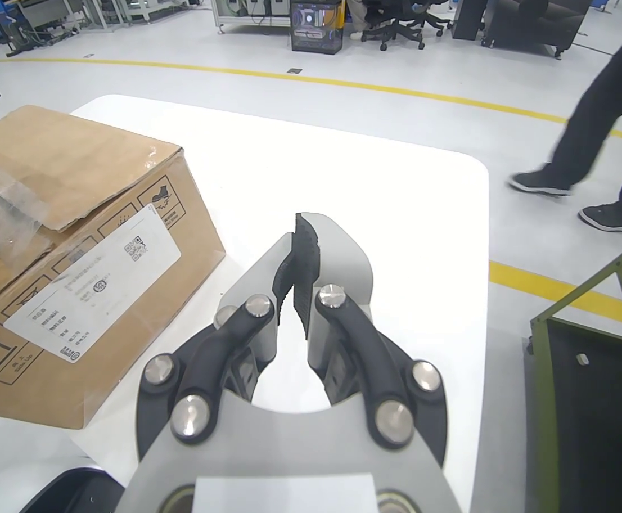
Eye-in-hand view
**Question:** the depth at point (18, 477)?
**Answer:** 44.3 centimeters

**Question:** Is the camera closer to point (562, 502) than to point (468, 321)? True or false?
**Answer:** false

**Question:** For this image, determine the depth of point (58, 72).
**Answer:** 251.6 centimeters

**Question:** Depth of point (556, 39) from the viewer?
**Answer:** 227.7 centimeters

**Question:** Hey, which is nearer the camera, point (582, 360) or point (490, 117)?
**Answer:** point (582, 360)

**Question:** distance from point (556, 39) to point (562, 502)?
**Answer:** 357.2 centimeters

